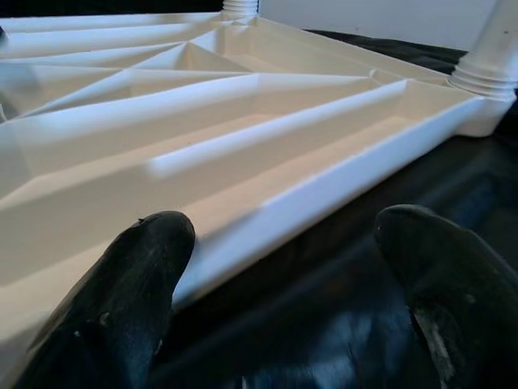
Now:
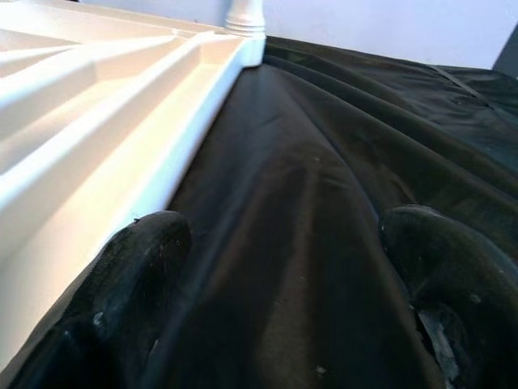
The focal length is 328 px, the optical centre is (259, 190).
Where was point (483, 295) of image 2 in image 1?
on the gripper
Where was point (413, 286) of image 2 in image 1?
on the gripper
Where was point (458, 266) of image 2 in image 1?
on the gripper
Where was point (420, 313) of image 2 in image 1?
on the gripper
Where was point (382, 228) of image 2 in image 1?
on the gripper
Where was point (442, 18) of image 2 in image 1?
out of view
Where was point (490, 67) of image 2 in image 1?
out of view
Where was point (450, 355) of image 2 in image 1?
on the gripper
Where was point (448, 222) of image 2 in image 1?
on the gripper
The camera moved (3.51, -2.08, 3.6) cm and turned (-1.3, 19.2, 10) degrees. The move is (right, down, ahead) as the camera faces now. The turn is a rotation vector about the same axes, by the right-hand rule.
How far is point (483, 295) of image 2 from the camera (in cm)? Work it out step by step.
Same point in image 1: it moves with the camera, so can't triangulate
Depth by eye ~ 6.1 cm
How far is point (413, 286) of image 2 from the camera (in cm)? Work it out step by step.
Same point in image 1: it moves with the camera, so can't triangulate
Depth by eye ~ 8.3 cm
